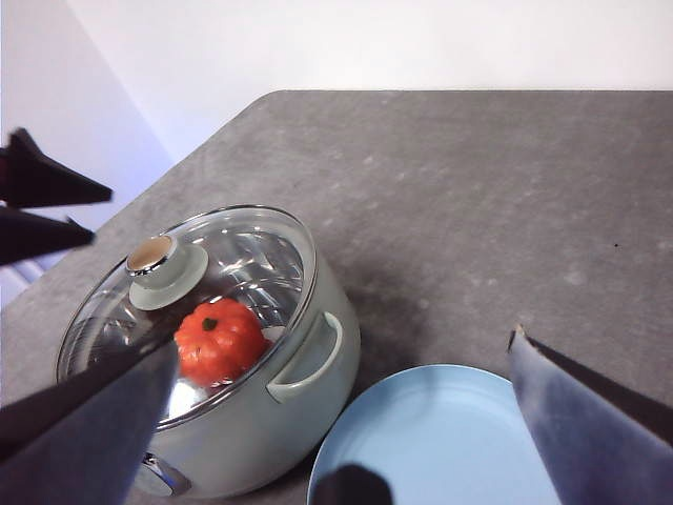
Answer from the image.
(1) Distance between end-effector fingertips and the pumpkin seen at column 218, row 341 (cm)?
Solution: 30.7 centimetres
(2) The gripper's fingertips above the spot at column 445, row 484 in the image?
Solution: yes
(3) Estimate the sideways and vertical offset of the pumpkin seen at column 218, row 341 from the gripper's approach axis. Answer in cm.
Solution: left: 11.0 centimetres, then down: 15.1 centimetres
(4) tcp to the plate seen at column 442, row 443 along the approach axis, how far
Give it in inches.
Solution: 7.4 inches
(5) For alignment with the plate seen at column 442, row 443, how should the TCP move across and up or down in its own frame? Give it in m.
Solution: right: 0.080 metres, then down: 0.214 metres
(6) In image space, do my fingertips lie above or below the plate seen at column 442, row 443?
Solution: above
